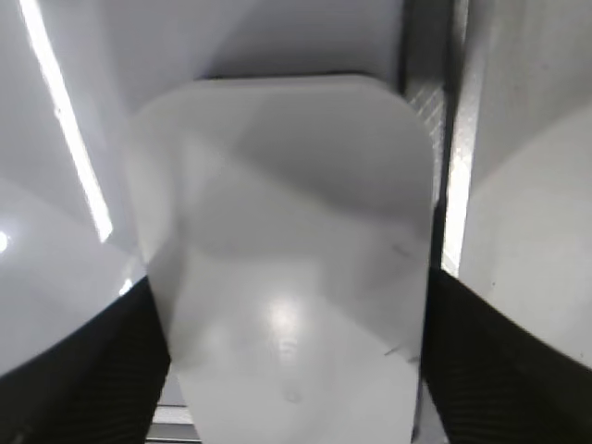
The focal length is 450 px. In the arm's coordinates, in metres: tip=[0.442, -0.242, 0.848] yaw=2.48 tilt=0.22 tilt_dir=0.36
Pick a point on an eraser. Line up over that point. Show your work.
Eraser: pixel (288, 260)
Spot straight below the gripper: (293, 300)
Offset right in the picture ~ 0.000 m
Offset up in the picture ~ 0.024 m
Picture right, in the arm's axes = (cos(yaw), sin(yaw)) = (cos(2.48), sin(2.48)) = (-0.789, 0.614)
Picture up, in the arm's axes = (-sin(yaw), cos(yaw)) = (-0.614, -0.789)
Move = offset right * picture right + offset up * picture up = 0.000 * (-0.789, 0.614) + 0.024 * (-0.614, -0.789) = (-0.015, -0.019) m
Target = tip + move = (0.442, -0.242) + (-0.015, -0.019) = (0.427, -0.261) m
Length of the move = sqrt((-0.015)**2 + (-0.019)**2) = 0.024 m
Lined up before moving (within 0.02 m)? 0.024 >= 0.02, so no
